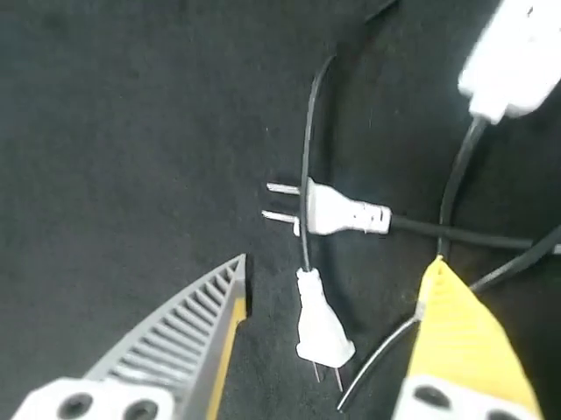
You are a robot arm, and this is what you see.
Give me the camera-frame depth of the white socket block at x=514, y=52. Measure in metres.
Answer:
It's roughly 0.138 metres from the lens.
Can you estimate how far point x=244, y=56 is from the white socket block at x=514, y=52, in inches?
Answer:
The distance is about 4.1 inches.
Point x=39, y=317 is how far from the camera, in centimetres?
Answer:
Its depth is about 20.5 centimetres.
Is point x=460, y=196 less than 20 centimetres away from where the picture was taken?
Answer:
yes
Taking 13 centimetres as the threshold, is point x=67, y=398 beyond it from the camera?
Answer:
no
